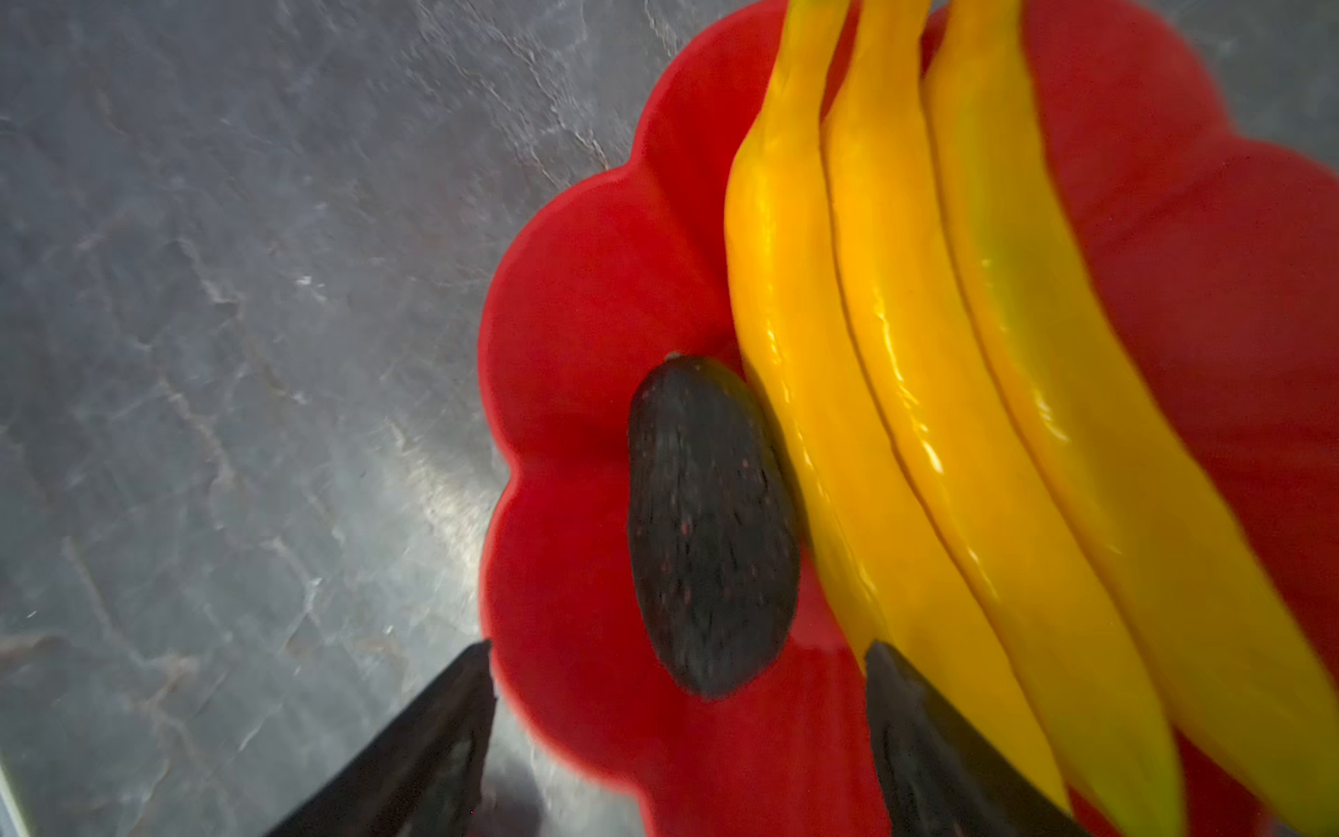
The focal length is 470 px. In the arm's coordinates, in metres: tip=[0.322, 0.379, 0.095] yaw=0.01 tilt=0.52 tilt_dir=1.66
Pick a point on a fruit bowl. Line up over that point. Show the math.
Fruit bowl: pixel (1201, 213)
Where the gripper would land: (673, 611)
Error right in the image: about 0.150 m
Error up in the image: about 0.102 m
Image right, in the arm's axes = (cos(yaw), sin(yaw)) = (cos(0.01), sin(0.01)) = (1.000, 0.010)
Image up, in the arm's axes = (-sin(yaw), cos(yaw)) = (-0.010, 1.000)
Move = error right * image right + error up * image up = 0.150 * (1.000, 0.010) + 0.102 * (-0.010, 1.000) = (0.149, 0.103) m
Target = tip + move = (0.322, 0.379) + (0.149, 0.103) = (0.471, 0.482) m
Length of the move = sqrt(0.149^2 + 0.103^2) = 0.181 m
Lined up before the move (within 0.02 m)? 0.181 >= 0.02, so no
